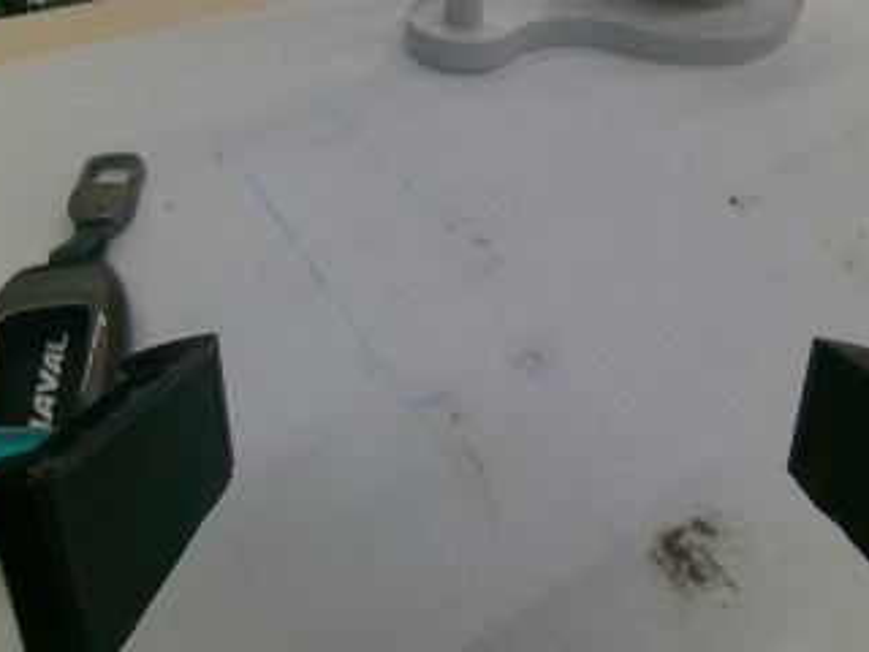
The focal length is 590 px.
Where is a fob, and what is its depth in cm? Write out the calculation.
Position in the image: (52, 340)
Edges: (11, 278), (129, 321)
Apparent size = sqrt((129 - 11)^2 + (321 - 278)^2) = 126 px
True size: about 3.9 cm
Depth = focal length * true size / apparent size = 590 * 3.9 / 126 = 18.3 cm
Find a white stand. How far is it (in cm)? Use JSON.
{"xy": [701, 33], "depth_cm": 31.3}
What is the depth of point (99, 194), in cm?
21.7
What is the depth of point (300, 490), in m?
0.163
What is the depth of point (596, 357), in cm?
19.7
